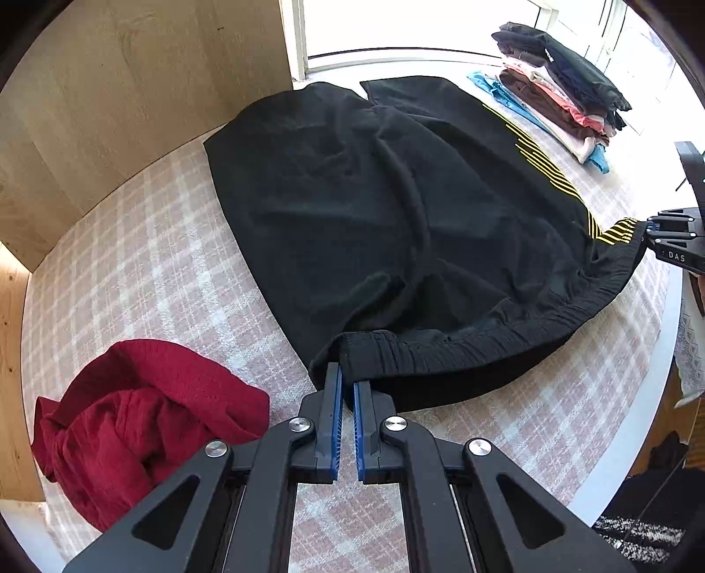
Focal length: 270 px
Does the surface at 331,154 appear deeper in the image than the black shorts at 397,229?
Yes
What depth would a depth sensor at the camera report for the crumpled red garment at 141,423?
112 mm
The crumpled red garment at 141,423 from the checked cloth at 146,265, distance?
158 mm
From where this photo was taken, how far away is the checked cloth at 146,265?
204 mm
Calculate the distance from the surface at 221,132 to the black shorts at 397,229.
257 mm
